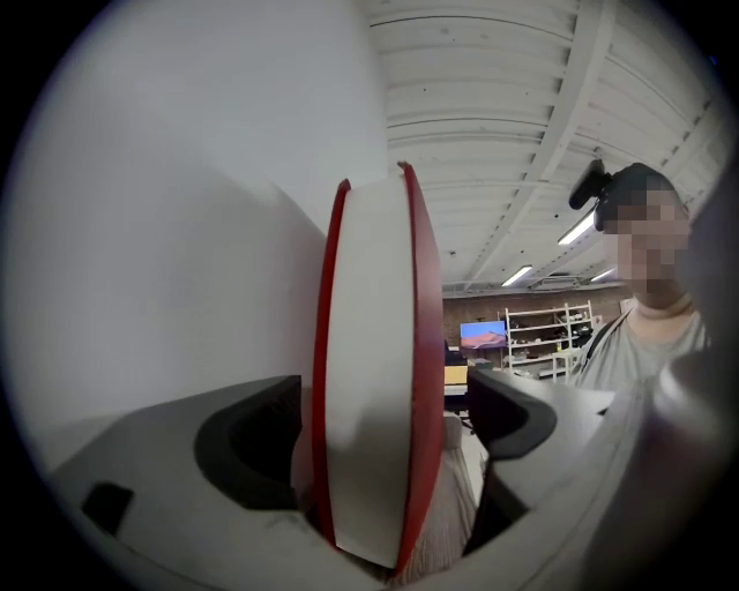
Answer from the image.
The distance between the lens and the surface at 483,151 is 1.10 m.
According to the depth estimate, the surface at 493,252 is 2.50 m from the camera.
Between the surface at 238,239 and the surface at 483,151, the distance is 1.83 m.
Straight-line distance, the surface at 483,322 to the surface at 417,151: 4.51 m.
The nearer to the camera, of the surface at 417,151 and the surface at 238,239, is the surface at 238,239.
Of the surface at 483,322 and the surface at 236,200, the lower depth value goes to the surface at 236,200.
